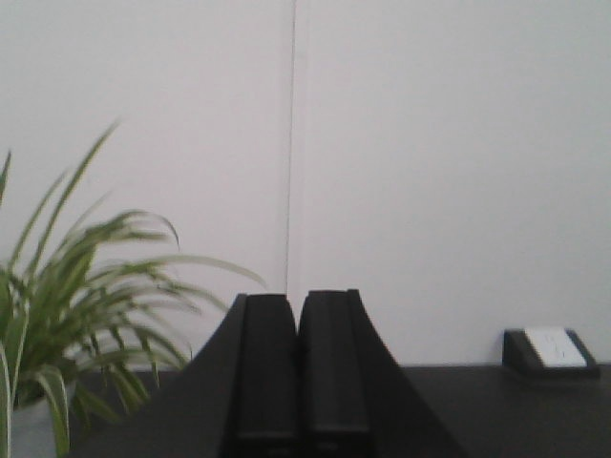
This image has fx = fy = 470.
The point at (330,272) is how far from the point at (259,117) (cm)? Tell me briefly.
Answer:
roughly 32.0 cm
The point at (410,357) is how far from the point at (397,360) (cm)? Tell me briefly.
Answer:
roughly 2.8 cm
The point at (479,108) is how far from the point at (174,211) (cm)? Tell me briefly.
Answer:
roughly 61.6 cm
What's the camera depth reading for the point at (330,272) (cm)? Answer in a sentence.
Answer:
It's 89.8 cm away.
Could you estimate how far the point at (479,108) is from the camera (cm)? Answer in a sentence.
Answer:
That's 92.4 cm.
What's the camera depth reading for the point at (410,357) (cm)? Tell me briefly.
Answer:
Estimated at 92.8 cm.
Are the camera and the point at (546,69) separated by more than 230 cm? Write 1 for yes and 0 for no.
Answer:
0
Distance of the point at (259,117) from the lens (cm)? Answer in a sentence.
Answer:
The depth is 86.3 cm.
